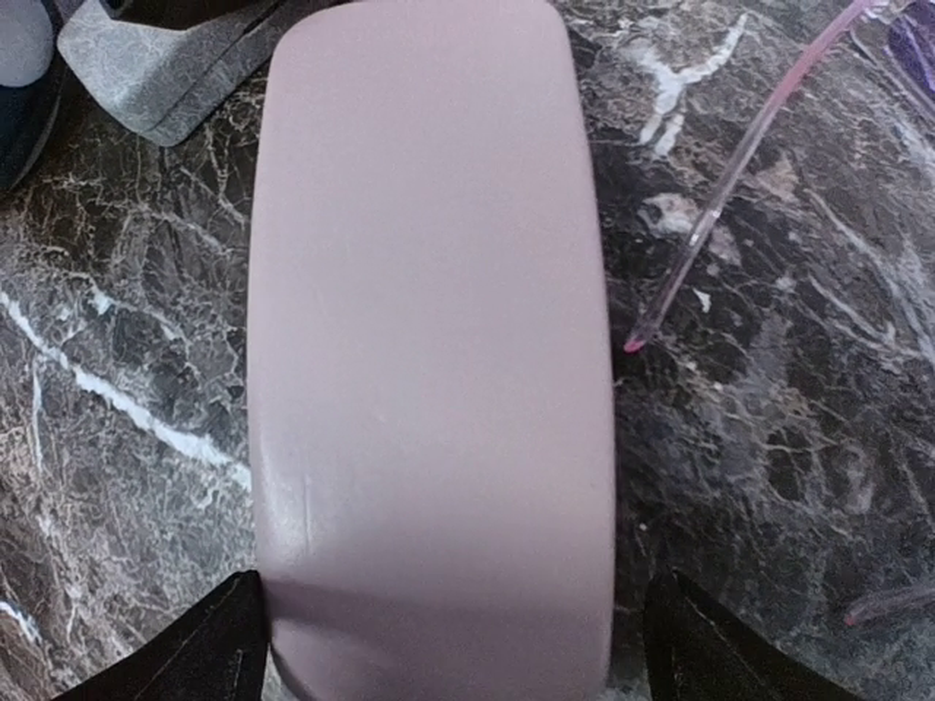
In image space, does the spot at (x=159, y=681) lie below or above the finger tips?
below

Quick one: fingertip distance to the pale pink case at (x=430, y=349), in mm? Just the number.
53

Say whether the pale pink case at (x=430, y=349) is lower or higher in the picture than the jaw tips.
higher

